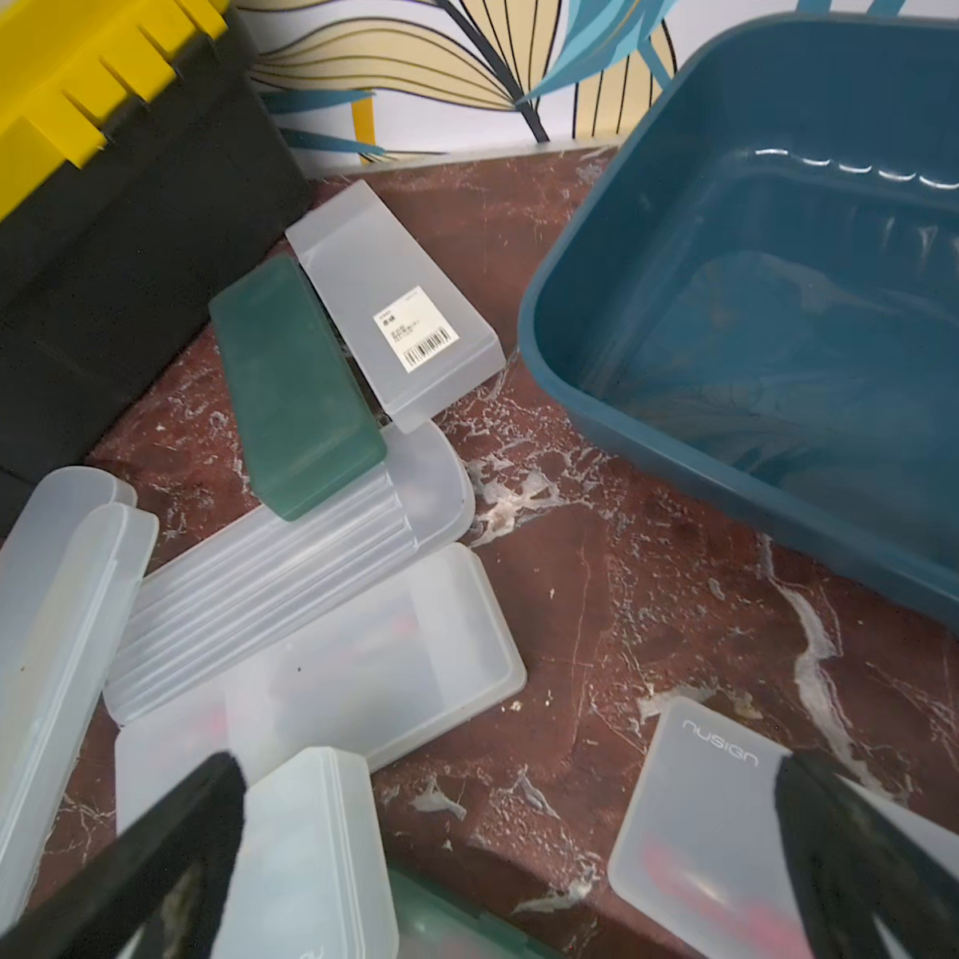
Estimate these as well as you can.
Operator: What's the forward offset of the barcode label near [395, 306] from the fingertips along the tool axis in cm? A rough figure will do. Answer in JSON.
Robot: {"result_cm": 26}
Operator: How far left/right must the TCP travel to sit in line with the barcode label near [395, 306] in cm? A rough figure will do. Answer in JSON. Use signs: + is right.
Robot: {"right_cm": -7}
